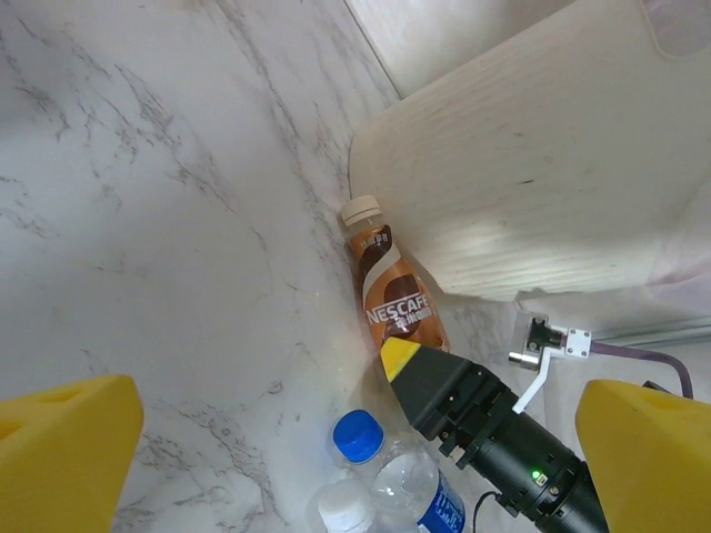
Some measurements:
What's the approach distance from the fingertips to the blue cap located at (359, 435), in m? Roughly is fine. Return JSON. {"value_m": 0.12}
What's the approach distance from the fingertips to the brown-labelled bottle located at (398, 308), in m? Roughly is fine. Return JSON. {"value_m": 0.21}
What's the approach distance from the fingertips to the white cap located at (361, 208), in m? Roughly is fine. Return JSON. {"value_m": 0.28}
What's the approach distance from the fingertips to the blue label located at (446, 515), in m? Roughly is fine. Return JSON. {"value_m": 0.10}
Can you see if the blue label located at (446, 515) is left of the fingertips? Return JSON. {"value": false}
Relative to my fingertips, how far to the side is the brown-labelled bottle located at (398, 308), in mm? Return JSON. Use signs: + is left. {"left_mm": -30}
